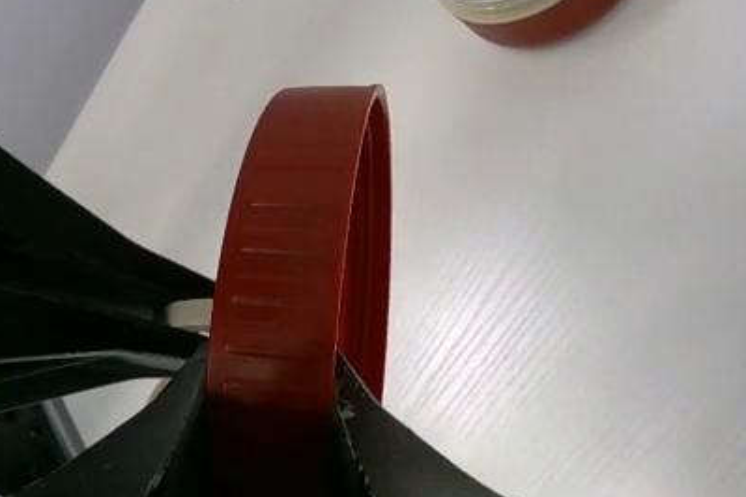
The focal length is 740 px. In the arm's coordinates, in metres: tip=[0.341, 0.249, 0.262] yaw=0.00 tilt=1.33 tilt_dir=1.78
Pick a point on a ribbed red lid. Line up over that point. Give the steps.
Ribbed red lid: pixel (288, 286)
Where the gripper would land: (269, 354)
Error right in the image ≈ 0.028 m
Error up in the image ≈ 0.001 m
Image right, in the arm's axes = (cos(yaw), sin(yaw)) = (cos(0.00), sin(0.00)) = (1.000, 0.000)
Image up, in the arm's axes = (-sin(yaw), cos(yaw)) = (0.000, 1.000)
Move = error right × image right + error up × image up = 0.028 × (1.000, 0.000) + 0.001 × (0.000, 1.000) = (0.028, 0.001) m
New position = tip + move = (0.341, 0.249) + (0.028, 0.001) = (0.369, 0.250) m
Length of the move = √(0.028² + 0.001²) = 0.028 m
Lined up before the move (within 0.02 m)? 0.028 ≥ 0.02, so no
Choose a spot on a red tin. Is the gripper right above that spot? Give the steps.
Red tin: pixel (586, 2)
Where the gripper would land: (269, 354)
Error right in the image ≈ 0.022 m
Error up in the image ≈ 0.222 m
Image right, in the arm's axes = (cos(yaw), sin(yaw)) = (cos(0.00), sin(0.00)) = (1.000, 0.000)
Image up, in the arm's axes = (-sin(yaw), cos(yaw)) = (0.000, 1.000)
Move = error right × image right + error up × image up = 0.022 × (1.000, 0.000) + 0.222 × (0.000, 1.000) = (0.022, 0.222) m
New position = tip + move = (0.341, 0.249) + (0.022, 0.222) = (0.363, 0.471) m
Length of the move = √(0.022² + 0.222²) = 0.223 m
Lined up (within 0.02 m)? 0.223 ≥ 0.02, so no
